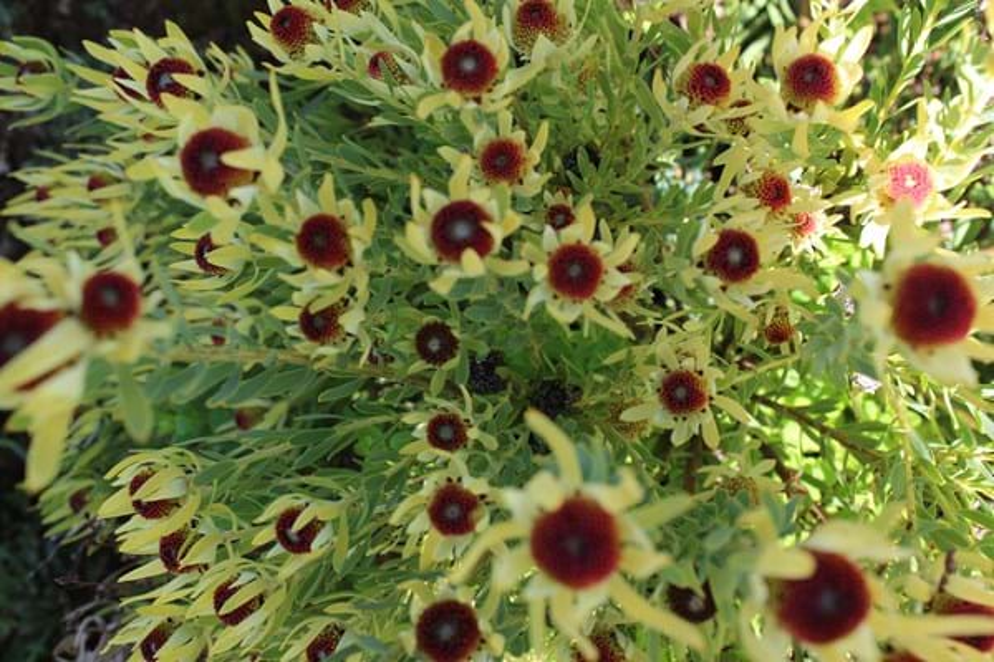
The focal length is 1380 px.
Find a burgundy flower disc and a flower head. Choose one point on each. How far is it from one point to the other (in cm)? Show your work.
Burgundy flower disc: pixel (577, 543), depth ≈ 23.5 cm
Flower head: pixel (577, 548), depth ≈ 23.5 cm
Gap in the image plane ≈ 0.1 cm
Depth gap = 23.5 - 23.5 = 0.0 cm
Straight-line distance = √(gap in the image plane² + depth gap²) = √(0.1² + 0.0²) = 0.1 cm
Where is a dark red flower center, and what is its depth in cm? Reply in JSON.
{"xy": [824, 601], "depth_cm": 23.8}
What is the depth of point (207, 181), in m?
0.273
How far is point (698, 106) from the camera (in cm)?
31.3
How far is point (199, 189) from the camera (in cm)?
27.3
